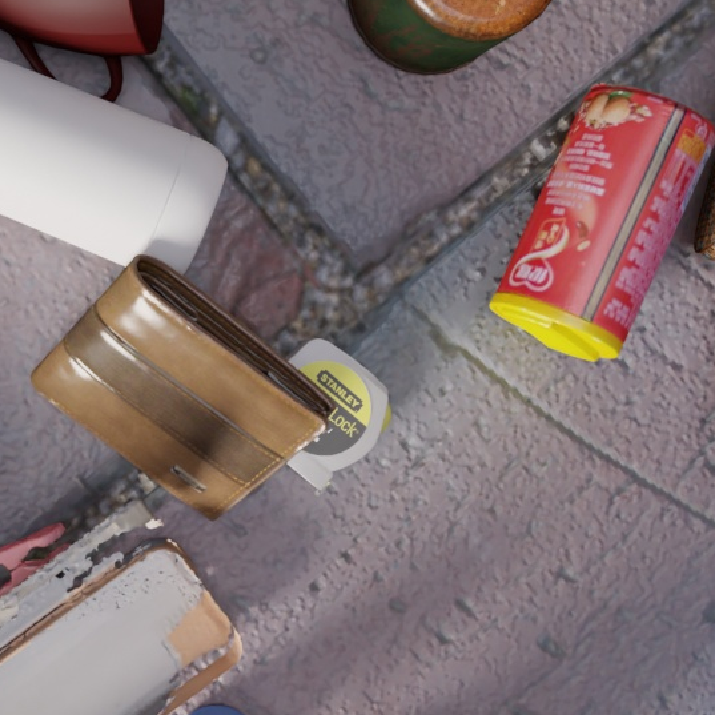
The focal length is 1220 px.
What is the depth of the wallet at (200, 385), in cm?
58.2
